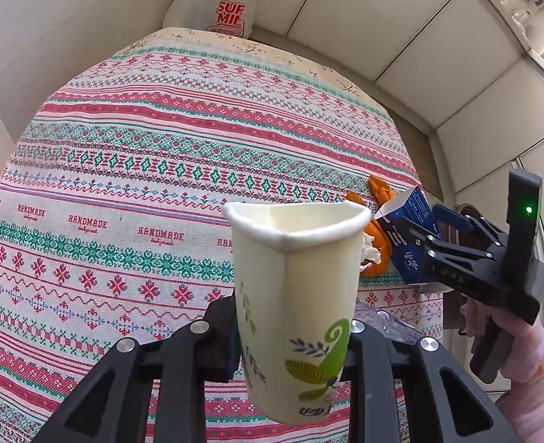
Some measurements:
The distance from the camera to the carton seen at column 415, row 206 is 0.236 metres.
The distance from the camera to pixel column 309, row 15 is 0.654 metres.
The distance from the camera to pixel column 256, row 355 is 0.070 metres.
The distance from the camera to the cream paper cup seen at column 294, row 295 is 0.057 metres.
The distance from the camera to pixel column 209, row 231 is 0.218 metres.
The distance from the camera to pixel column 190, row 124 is 0.253 metres.
